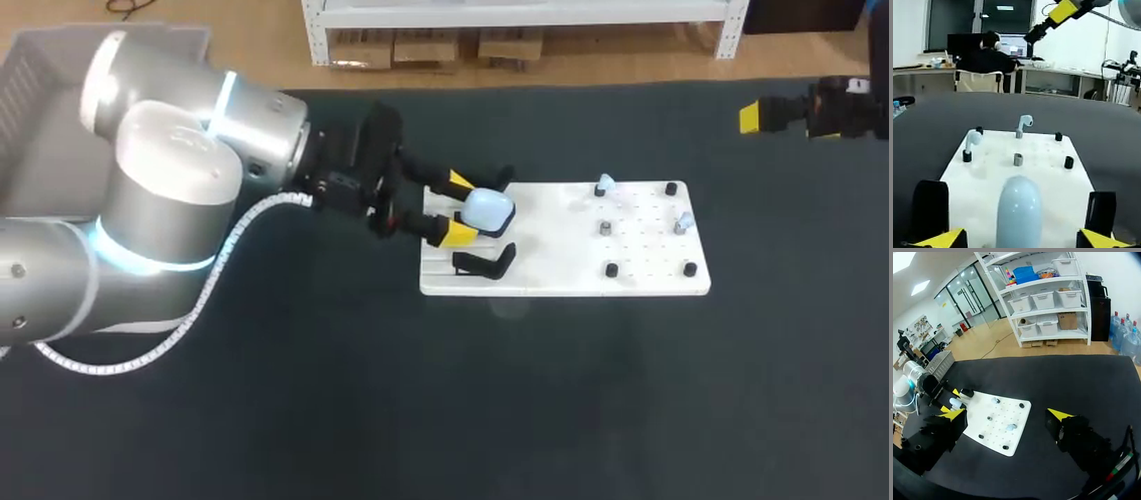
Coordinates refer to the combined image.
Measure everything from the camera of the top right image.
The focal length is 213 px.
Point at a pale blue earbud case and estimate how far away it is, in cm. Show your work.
Pixel: (1018, 220)
Edge pixels: (996, 222), (1041, 224)
Apparent span = sqrt((1041 - 996)^2 + (224 - 222)^2) = 45 px
Actual span ≈ 2.2 cm
Depth = focal length * actual span / apparent span = 213 * 2.2 / 45 = 10.4 cm
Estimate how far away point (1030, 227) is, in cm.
9.6
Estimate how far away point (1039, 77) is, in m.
2.578
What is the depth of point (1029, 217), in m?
0.096
